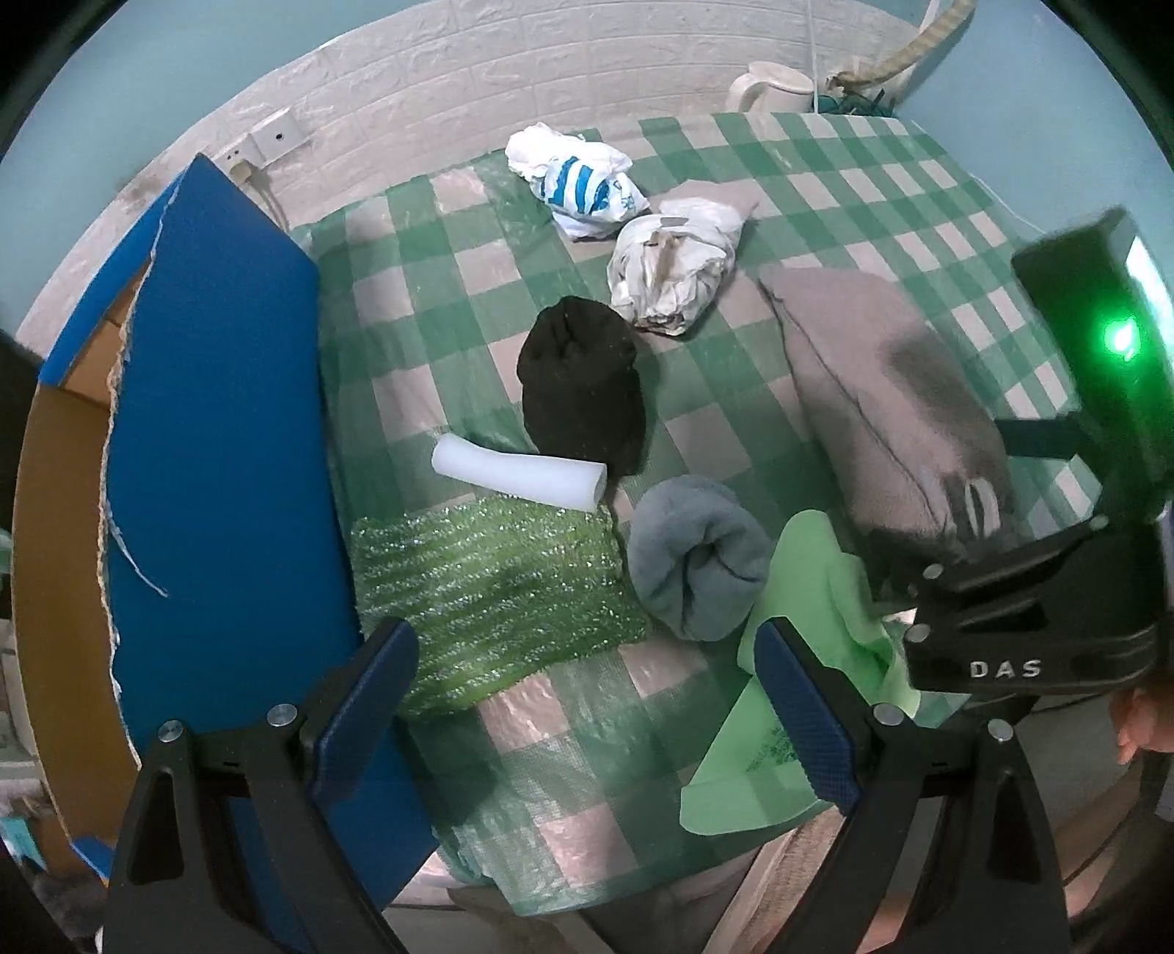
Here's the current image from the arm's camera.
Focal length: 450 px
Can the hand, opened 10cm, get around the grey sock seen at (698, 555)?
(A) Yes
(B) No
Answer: A
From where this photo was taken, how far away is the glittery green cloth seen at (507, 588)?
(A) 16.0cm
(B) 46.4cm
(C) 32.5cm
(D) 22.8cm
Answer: A
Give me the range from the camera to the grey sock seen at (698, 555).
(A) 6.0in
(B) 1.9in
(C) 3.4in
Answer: A
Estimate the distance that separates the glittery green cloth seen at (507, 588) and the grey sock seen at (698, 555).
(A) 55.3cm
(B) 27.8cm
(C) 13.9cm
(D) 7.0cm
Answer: D
